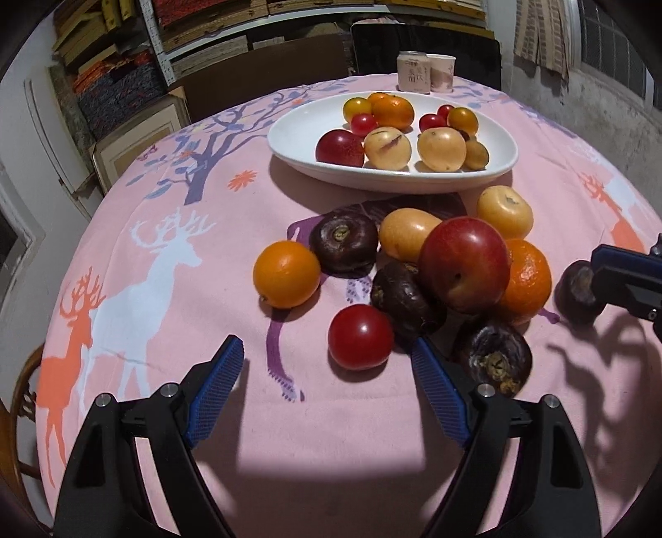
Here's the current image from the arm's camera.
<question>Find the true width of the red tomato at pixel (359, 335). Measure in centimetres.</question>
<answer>2.9 cm.</answer>
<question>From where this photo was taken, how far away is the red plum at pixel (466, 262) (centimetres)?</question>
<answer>8.2 cm.</answer>
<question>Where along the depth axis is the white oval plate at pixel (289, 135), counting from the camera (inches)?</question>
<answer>9.5 in.</answer>
